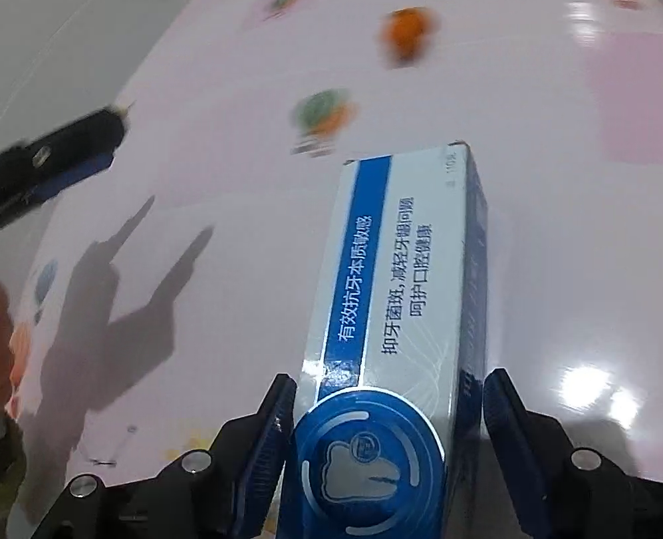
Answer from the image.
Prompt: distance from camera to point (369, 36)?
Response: 24.2 centimeters

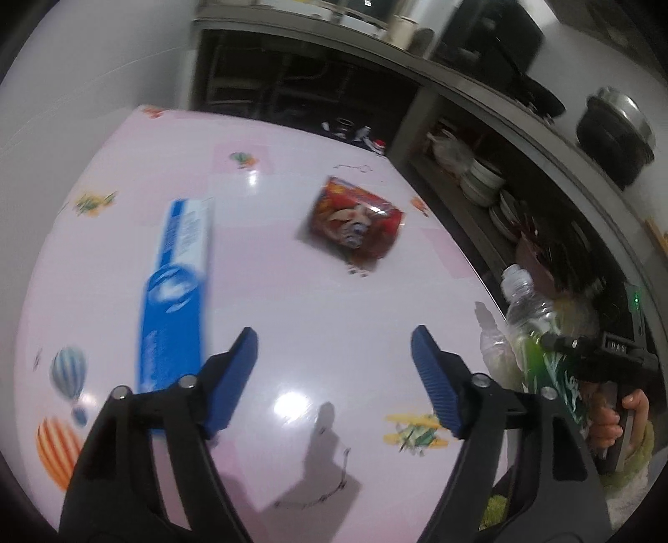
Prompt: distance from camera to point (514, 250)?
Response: 74.3 centimeters

